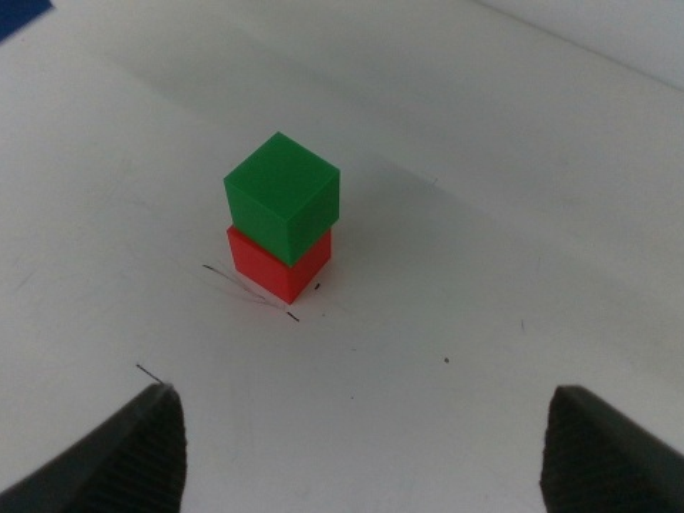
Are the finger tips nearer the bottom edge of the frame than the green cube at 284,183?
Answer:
Yes
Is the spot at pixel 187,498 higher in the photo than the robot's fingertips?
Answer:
No
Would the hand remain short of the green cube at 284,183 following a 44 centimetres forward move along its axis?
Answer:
No
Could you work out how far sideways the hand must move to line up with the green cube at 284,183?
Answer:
Left by 3.5 centimetres
